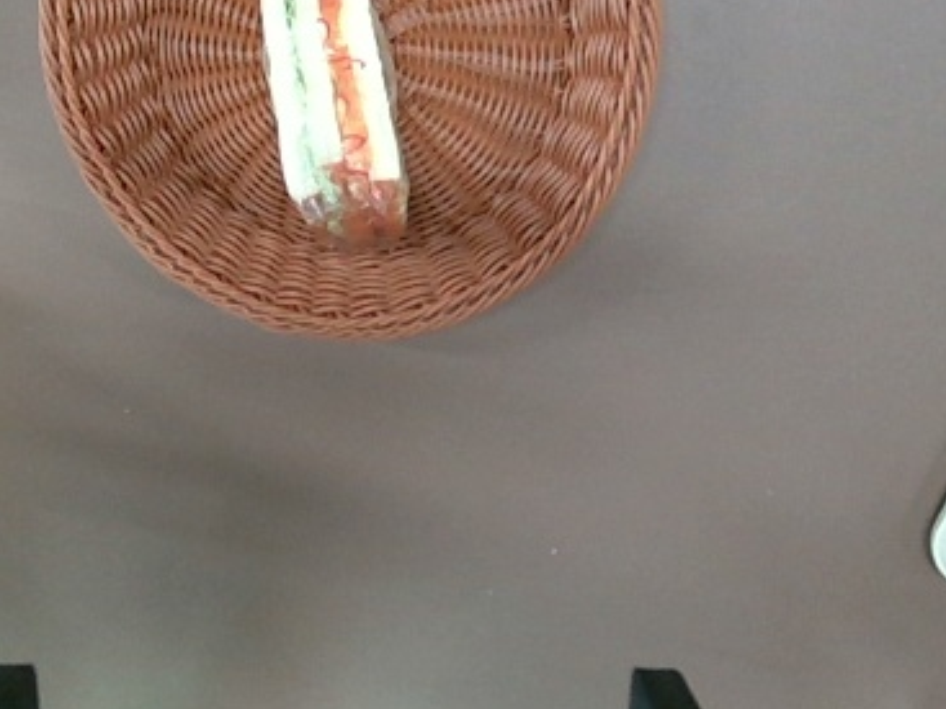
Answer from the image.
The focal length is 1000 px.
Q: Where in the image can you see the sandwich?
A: (336, 91)
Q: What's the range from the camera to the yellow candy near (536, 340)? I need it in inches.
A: not in frame
